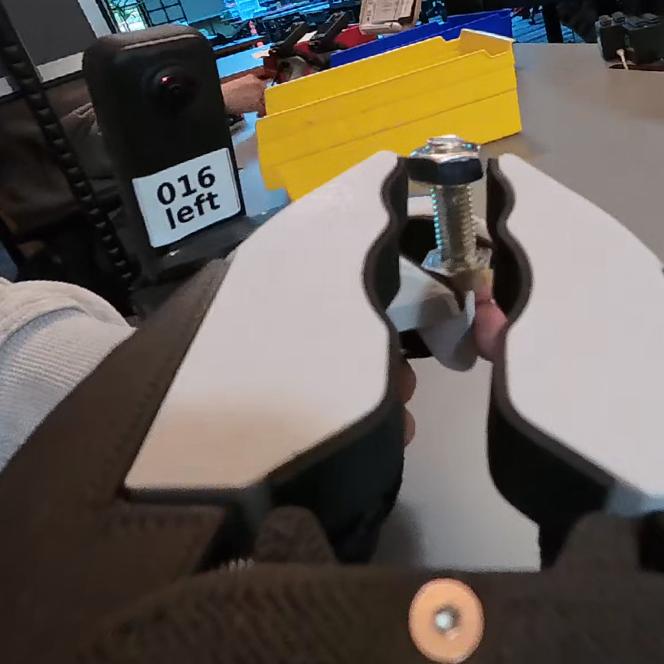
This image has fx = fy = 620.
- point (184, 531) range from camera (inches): 2.8
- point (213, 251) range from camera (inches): 9.1
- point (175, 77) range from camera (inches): 9.1
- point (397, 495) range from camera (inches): 11.2
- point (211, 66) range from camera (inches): 9.3
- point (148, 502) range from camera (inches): 2.9
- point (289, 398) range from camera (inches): 3.1
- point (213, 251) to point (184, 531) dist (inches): 6.7
